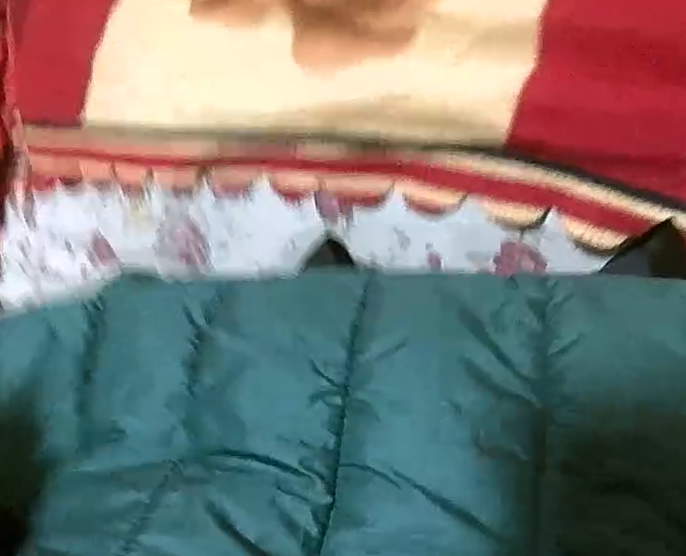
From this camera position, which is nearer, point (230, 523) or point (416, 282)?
point (230, 523)

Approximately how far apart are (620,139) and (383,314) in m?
0.131

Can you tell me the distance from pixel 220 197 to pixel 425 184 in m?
0.114

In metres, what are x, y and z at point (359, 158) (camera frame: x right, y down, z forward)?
(0.005, -0.055, 0.264)

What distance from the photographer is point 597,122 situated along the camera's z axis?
21.3cm

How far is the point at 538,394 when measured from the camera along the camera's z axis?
0.121m

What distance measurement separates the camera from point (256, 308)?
0.169 metres

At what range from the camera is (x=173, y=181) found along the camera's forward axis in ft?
1.039

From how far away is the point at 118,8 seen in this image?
329mm

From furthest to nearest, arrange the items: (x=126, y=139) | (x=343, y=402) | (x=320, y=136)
(x=126, y=139)
(x=320, y=136)
(x=343, y=402)

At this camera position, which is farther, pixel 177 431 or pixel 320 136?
pixel 320 136

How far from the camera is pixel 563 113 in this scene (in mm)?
218

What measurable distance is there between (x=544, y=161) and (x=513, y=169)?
1.4 cm

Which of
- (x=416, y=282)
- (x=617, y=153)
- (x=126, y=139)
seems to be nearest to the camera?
(x=416, y=282)

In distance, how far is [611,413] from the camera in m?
0.112

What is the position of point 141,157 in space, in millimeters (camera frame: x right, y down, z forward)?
(-121, -75, 325)

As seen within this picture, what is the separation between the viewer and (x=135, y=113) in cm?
32.4

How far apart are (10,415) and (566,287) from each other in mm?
190

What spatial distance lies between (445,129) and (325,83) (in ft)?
0.212

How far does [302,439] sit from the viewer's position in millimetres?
135

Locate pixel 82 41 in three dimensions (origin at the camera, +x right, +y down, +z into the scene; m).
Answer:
(-0.181, -0.166, 0.340)

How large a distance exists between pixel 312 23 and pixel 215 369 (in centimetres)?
18.8

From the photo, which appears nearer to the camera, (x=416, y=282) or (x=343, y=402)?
(x=343, y=402)
